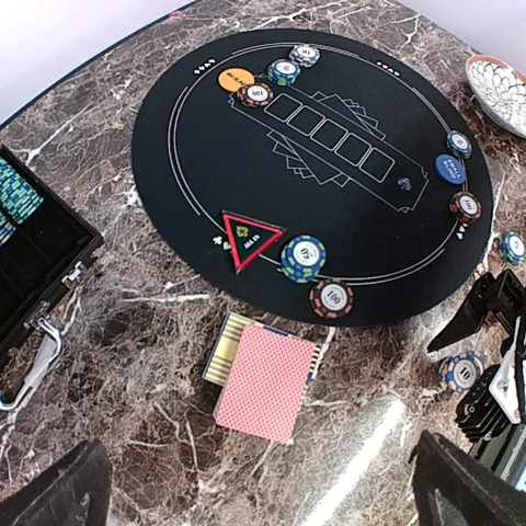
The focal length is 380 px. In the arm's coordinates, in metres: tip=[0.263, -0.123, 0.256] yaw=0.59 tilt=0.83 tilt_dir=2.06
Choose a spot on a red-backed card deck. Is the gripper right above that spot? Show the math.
Red-backed card deck: at (259, 404)
Where the gripper would land: (232, 431)
Gap right in the image ≈ 0.021 m
Gap up in the image ≈ 0.024 m
Image right, in the arm's axes = (cos(yaw), sin(yaw)) = (cos(0.59), sin(0.59)) = (0.831, 0.556)
Image up, in the arm's axes = (-sin(yaw), cos(yaw)) = (-0.556, 0.831)
Move = gap right × image right + gap up × image up = 0.021 × (0.831, 0.556) + 0.024 × (-0.556, 0.831) = (0.004, 0.032) m
New position = tip + move = (0.263, -0.123) + (0.004, 0.032) = (0.267, -0.091) m
Length of the move = √(0.004² + 0.032²) = 0.032 m
Lined up (within 0.02 m)? 0.032 ≥ 0.02, so no
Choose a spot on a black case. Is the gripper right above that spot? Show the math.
Black case: at (25, 278)
Where the gripper would land: (232, 431)
Gap right in the image ≈ -0.211 m
Gap up in the image ≈ 0.132 m
Image right, in the arm's axes = (cos(yaw), sin(yaw)) = (cos(0.59), sin(0.59)) = (0.831, 0.556)
Image up, in the arm's axes = (-sin(yaw), cos(yaw)) = (-0.556, 0.831)
Move = gap right × image right + gap up × image up = -0.211 × (0.831, 0.556) + 0.132 × (-0.556, 0.831) = (-0.249, -0.008) m
New position = tip + move = (0.263, -0.123) + (-0.249, -0.008) = (0.014, -0.131) m
Length of the move = √((-0.249)² + (-0.008)²) = 0.249 m
Lined up (within 0.02 m)? 0.249 ≥ 0.02, so no
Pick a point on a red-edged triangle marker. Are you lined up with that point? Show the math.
Red-edged triangle marker: at (252, 236)
Where the gripper would land: (232, 431)
Gap right in the image ≈ 0.019 m
Gap up in the image ≈ 0.190 m
Image right, in the arm's axes = (cos(yaw), sin(yaw)) = (cos(0.59), sin(0.59)) = (0.831, 0.556)
Image up, in the arm's axes = (-sin(yaw), cos(yaw)) = (-0.556, 0.831)
Move = gap right × image right + gap up × image up = 0.019 × (0.831, 0.556) + 0.190 × (-0.556, 0.831) = (-0.090, 0.168) m
New position = tip + move = (0.263, -0.123) + (-0.090, 0.168) = (0.173, 0.045) m
Length of the move = √((-0.090)² + 0.168²) = 0.191 m
Lined up (within 0.02 m)? 0.191 ≥ 0.02, so no
